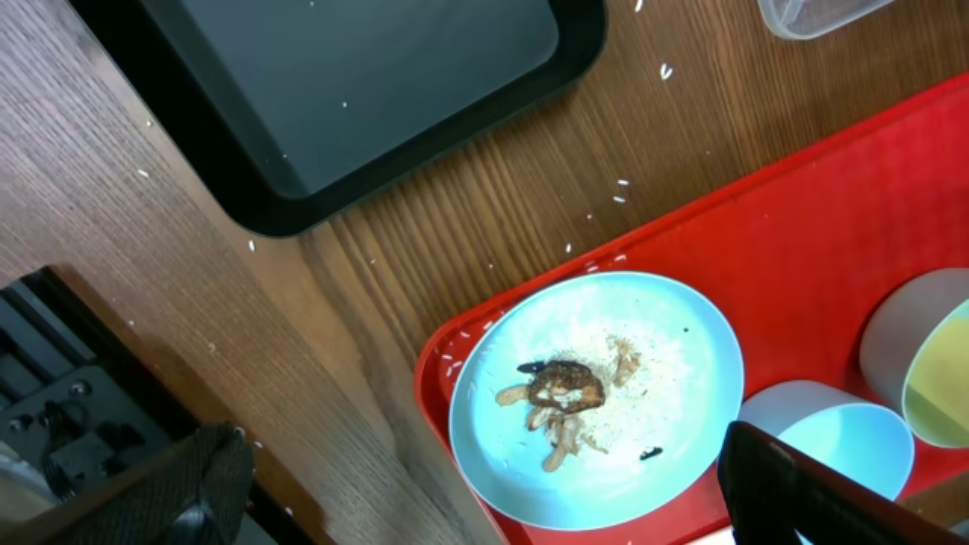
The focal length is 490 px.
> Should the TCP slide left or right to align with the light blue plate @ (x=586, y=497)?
right
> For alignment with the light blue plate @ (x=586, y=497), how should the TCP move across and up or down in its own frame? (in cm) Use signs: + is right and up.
(+6.9, -21.3)
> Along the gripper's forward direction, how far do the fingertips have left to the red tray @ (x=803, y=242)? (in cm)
21.0
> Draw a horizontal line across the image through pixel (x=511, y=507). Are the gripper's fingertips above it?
yes
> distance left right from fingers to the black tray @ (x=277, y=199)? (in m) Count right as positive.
-0.106
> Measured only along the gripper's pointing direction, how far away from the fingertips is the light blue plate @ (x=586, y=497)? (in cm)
16.3
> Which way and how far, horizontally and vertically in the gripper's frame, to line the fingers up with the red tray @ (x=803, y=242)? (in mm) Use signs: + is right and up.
(+196, -44)
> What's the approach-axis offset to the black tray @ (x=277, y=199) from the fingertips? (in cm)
17.0
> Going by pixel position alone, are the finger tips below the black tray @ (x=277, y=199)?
yes
